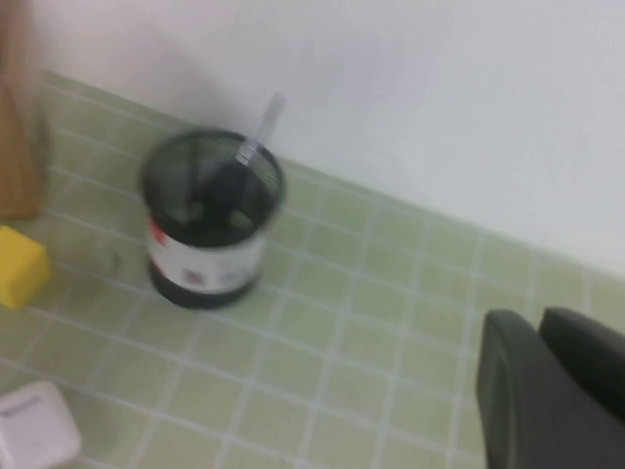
Next: the spot at (308, 421) or the spot at (336, 170), which is closer to the camera?
the spot at (308, 421)
For this image, determine the depth of the spot at (354, 63). Answer in inches. A rough figure will do. Say it as you would aloud.
seventeen inches
What's the range from the camera to the spot at (617, 366)? Answer in inches. A rough figure will do. Say it as you would aloud.
four inches
By how much does the camera's distance to the spot at (452, 196) exceed its distance to the spot at (381, 351)? Answer in inches. A rough figure will do. Say it as you would aloud.
three inches
